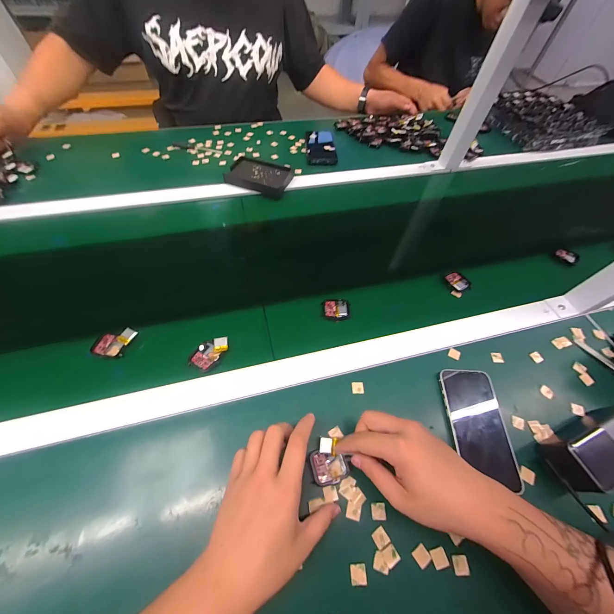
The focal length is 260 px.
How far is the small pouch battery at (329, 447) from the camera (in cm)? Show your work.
Opposite edges: (319, 441), (337, 441)
Physical size parallel to the image plane ≈ 2.2 cm
Size in pixels = 337 - 319 = 18 px
Depth = focal length · physical size / size in pixels = 260 · 2.2 / 18 = 31.8 cm
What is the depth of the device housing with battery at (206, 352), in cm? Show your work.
Opposite edges: (226, 336), (198, 369)
Physical size parallel to the image plane ≈ 6.2 cm
Size in pixels = √((226 - 198)² + (369 - 336)²) = 43 px
Depth = focal length · physical size / size in pixels = 260 · 6.2 / 43 = 37.5 cm
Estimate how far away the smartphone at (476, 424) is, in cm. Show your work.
Opposite edges: (475, 371), (515, 493)
Physical size parallel to the image plane ≈ 16.8 cm
Size in pixels = √((515 - 475)² + (493 - 371)²) = 128 px
Depth = focal length · physical size / size in pixels = 260 · 16.8 / 128 = 34.1 cm
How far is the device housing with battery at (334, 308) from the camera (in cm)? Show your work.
Opposite edges: (322, 309), (349, 309)
Physical size parallel to the image plane ≈ 4.4 cm
Size in pixels = 349 - 322 = 27 px
Depth = focal length · physical size / size in pixels = 260 · 4.4 / 27 = 42.4 cm
